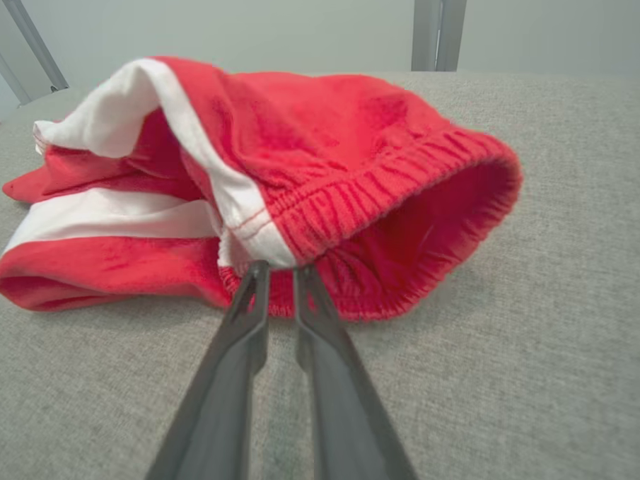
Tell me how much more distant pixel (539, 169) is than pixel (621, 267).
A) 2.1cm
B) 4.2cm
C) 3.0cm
B
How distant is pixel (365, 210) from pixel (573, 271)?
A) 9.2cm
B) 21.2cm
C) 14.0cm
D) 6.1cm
A
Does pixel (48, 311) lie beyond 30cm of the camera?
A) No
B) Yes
A
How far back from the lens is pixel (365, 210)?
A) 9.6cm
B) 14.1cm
A
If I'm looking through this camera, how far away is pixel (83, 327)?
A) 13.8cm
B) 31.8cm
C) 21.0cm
A
